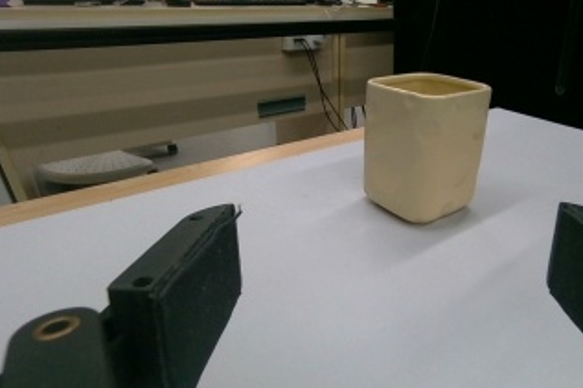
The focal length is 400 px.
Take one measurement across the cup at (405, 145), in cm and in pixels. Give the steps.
Actual size ~ 9.6 cm
Endpoints: (364, 144), (480, 149)
Apparent size = sqrt((480 - 364)**2 + (149 - 144)**2) = 116 px
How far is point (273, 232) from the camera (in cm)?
32.5
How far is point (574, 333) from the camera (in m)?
0.23
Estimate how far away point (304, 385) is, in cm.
19.8
